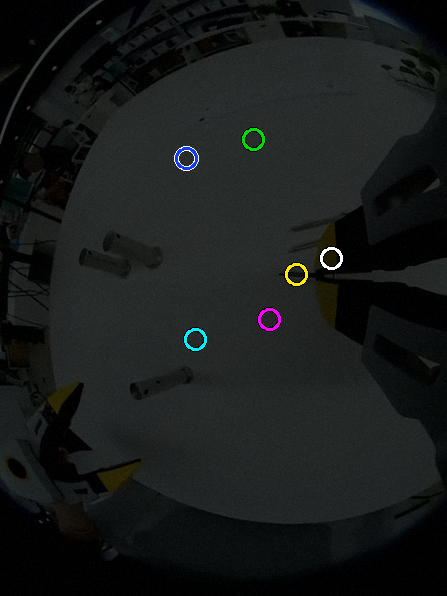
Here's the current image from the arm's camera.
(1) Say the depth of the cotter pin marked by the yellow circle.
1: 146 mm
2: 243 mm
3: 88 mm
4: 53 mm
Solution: 1
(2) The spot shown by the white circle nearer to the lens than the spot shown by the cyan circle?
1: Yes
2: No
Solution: 1
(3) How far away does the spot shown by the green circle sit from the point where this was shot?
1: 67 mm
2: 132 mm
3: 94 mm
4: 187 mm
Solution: 4
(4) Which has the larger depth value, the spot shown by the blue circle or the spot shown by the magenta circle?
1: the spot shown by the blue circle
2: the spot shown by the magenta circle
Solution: 1
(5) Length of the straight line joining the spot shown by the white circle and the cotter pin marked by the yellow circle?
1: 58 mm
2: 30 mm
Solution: 1
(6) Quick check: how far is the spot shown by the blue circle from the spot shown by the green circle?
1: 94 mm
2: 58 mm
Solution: 1
